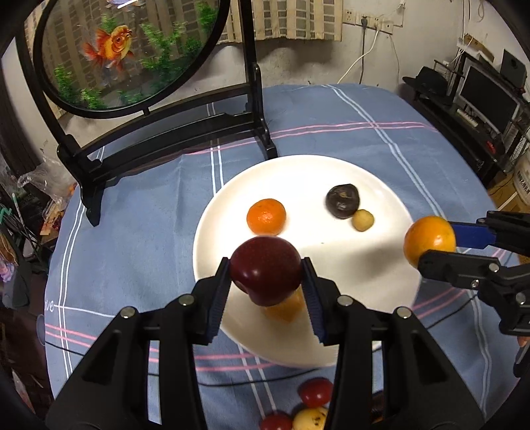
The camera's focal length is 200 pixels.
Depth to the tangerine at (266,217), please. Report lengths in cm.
21.2 cm

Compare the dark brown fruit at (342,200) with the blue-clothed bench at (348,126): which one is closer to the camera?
the dark brown fruit

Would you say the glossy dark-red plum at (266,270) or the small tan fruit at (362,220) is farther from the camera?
the small tan fruit

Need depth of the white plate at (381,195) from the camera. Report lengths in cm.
23.4 cm

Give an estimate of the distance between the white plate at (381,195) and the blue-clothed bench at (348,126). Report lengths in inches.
6.8 in

